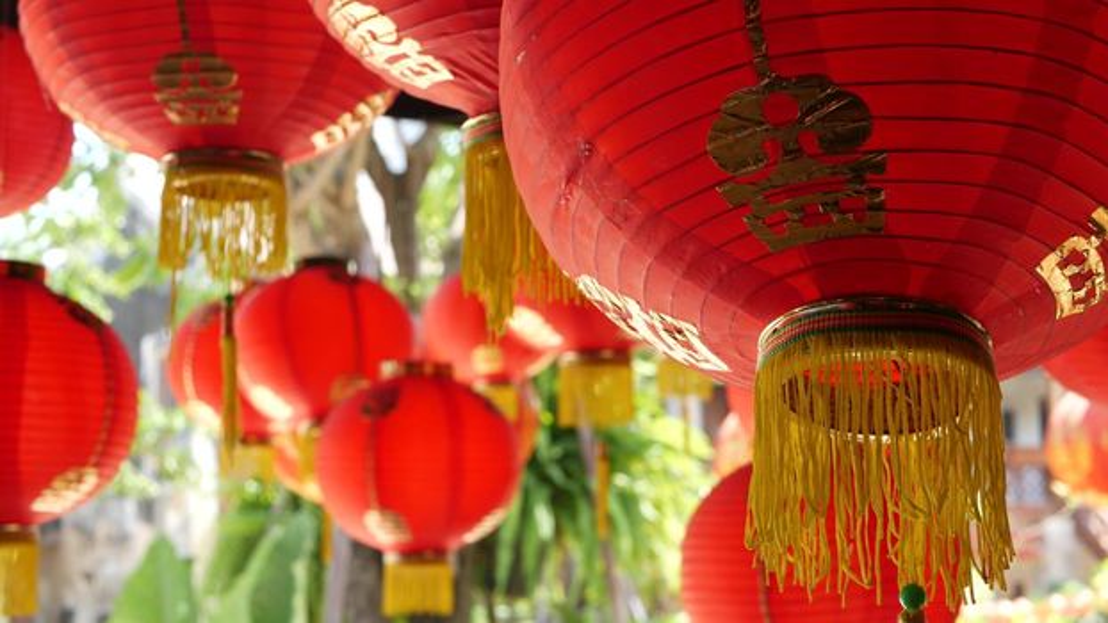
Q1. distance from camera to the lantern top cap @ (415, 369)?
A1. Maybe 4.36 metres.

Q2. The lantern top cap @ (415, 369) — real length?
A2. 0.12 metres.

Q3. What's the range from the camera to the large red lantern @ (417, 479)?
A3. The large red lantern @ (417, 479) sits about 4.17 metres away.

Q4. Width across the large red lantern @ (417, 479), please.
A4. Somewhere near 0.32 metres.

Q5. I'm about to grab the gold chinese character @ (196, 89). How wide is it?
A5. 0.10 metres or so.

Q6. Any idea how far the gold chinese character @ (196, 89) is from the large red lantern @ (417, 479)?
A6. Somewhere around 1.44 metres.

